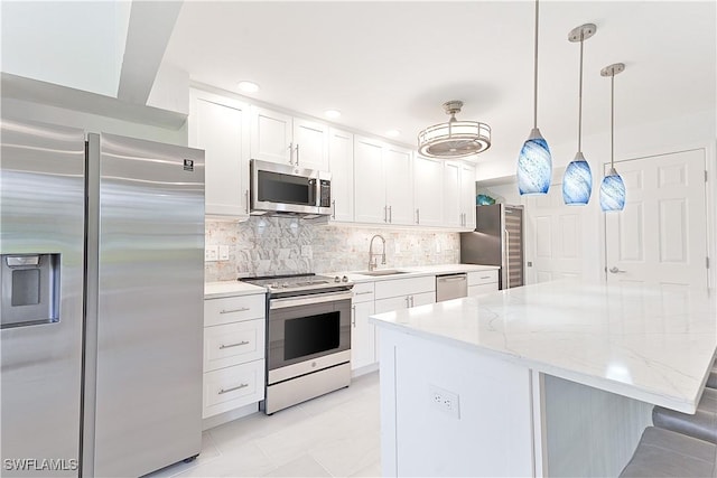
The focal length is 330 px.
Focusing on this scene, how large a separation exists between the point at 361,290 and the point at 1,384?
2.15 metres

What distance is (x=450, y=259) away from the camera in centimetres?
468

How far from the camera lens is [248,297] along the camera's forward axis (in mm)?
2277

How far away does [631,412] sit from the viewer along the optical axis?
1.51 metres

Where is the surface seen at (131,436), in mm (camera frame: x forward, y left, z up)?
(1658, 1128, -980)

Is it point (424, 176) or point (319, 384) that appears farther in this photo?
point (424, 176)

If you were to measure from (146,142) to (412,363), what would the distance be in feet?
5.52

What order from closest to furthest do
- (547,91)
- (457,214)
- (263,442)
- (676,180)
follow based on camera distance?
(263,442)
(547,91)
(676,180)
(457,214)

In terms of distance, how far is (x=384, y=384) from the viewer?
1.31 meters

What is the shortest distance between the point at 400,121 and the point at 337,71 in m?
1.04

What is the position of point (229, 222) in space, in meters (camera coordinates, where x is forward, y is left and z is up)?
(2.73, 1.06, 0.14)

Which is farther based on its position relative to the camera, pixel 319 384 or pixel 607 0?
pixel 319 384

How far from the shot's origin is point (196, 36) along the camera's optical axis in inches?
73.3

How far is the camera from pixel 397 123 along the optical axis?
319 centimetres

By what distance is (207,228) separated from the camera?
2.65 m

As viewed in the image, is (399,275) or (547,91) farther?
(399,275)

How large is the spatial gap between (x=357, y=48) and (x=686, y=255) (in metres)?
3.45

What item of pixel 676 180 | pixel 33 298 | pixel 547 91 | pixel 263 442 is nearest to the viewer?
pixel 33 298

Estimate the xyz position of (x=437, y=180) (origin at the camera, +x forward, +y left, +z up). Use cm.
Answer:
(407, -96, 71)

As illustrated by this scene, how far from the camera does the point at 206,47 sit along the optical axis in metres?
1.96

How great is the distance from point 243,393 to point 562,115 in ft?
11.4

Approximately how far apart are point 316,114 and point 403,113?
77cm

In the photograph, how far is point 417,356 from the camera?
1.20 metres
